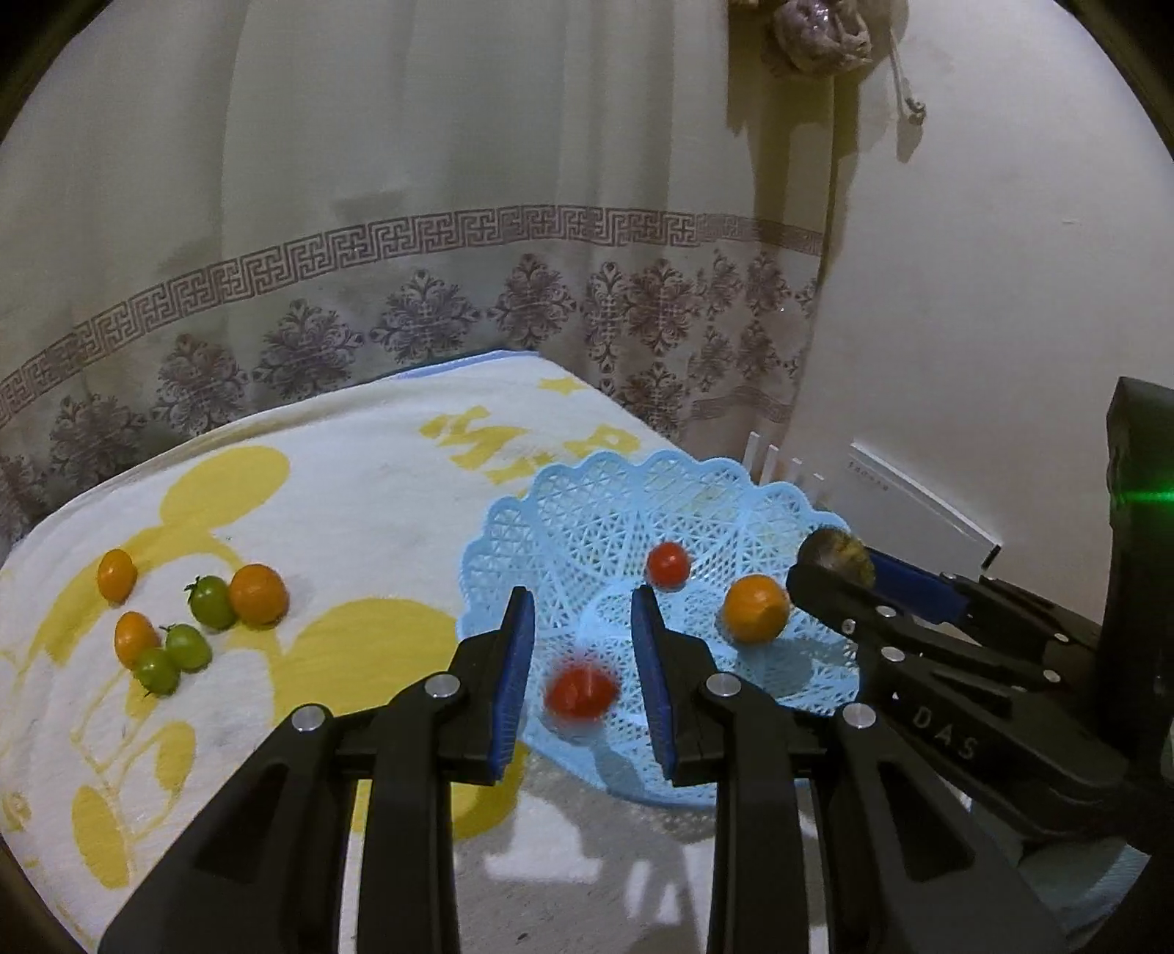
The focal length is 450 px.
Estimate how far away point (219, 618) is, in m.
0.21
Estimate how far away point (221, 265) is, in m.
0.33
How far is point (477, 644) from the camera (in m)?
0.10
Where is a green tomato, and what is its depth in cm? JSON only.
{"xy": [210, 604], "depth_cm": 20.3}
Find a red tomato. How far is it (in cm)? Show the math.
Pixel: (666, 561)
Endpoints: (668, 541), (668, 588)
Apparent size = 588 - 541 = 47 px
Physical size ≈ 2.7 cm
Distance from the camera = focal length × physical size / apparent size = 450 × 2.7 / 47 = 25.9 cm
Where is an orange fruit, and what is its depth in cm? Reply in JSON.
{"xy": [756, 607], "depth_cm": 21.4}
